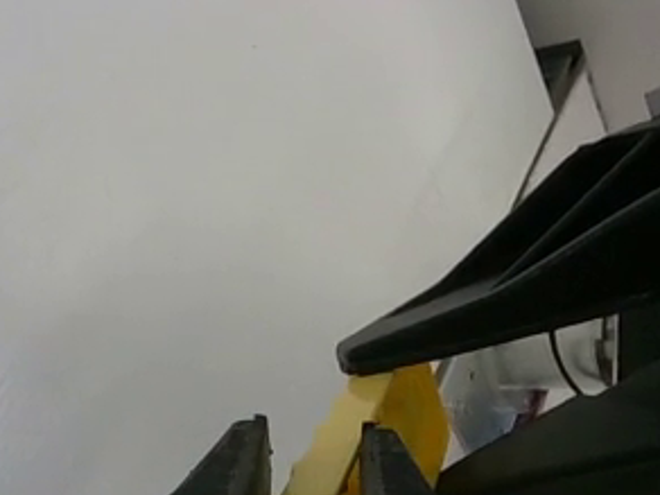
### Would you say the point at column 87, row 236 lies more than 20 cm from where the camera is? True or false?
True.

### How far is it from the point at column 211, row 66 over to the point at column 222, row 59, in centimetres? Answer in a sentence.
The straight-line distance between the point at column 211, row 66 and the point at column 222, row 59 is 1.0 cm.

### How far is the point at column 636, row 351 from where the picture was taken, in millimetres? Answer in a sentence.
The point at column 636, row 351 sits 554 mm from the camera.

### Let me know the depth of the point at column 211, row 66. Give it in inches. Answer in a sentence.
Seen from the camera, the point at column 211, row 66 lies at a depth of 16.6 in.

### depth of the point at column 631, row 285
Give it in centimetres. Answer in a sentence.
The z-distance from the camera to the point at column 631, row 285 is 15.1 cm.

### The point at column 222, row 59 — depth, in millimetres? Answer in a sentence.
The point at column 222, row 59 is at a depth of 429 mm.

